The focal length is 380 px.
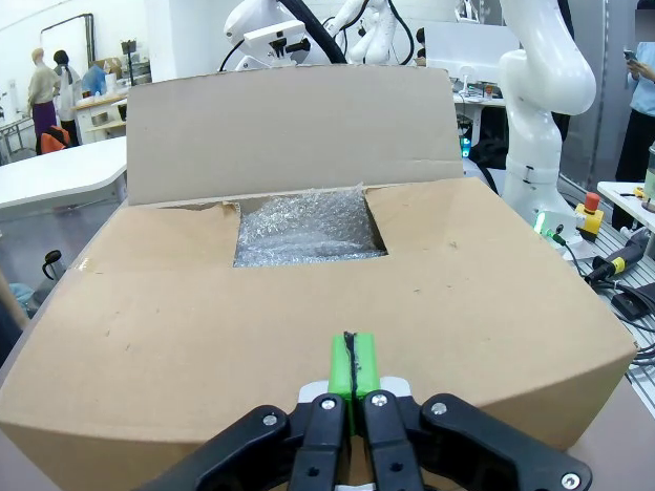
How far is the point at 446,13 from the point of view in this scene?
3849 mm

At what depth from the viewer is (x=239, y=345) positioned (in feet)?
0.578

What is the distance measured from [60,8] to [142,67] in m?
1.734

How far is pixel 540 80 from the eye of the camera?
20.98 inches

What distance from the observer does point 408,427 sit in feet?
0.311

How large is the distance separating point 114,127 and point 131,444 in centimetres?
408.2

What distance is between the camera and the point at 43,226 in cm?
269.2

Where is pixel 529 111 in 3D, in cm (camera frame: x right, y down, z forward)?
(37.3, -24.8, 60.4)

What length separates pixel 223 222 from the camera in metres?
0.301

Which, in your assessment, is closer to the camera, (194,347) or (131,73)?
(194,347)

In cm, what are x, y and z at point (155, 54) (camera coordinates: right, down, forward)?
(-167.0, -187.3, 311.9)

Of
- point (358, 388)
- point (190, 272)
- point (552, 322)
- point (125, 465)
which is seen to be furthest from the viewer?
point (190, 272)

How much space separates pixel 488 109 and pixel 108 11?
459.9cm

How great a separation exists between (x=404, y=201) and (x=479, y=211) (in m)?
0.065

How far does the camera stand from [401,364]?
163 millimetres

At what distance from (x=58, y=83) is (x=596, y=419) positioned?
5204 mm

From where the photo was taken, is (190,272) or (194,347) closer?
(194,347)

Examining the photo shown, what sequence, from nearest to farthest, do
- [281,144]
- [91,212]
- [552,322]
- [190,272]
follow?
[552,322], [190,272], [281,144], [91,212]

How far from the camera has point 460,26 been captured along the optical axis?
1915mm

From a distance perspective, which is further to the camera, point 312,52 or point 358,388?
point 312,52

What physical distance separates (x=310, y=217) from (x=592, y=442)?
29.4 cm

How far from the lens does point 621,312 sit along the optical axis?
1.714 feet

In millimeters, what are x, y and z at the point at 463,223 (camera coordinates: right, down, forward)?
(105, -17, 282)
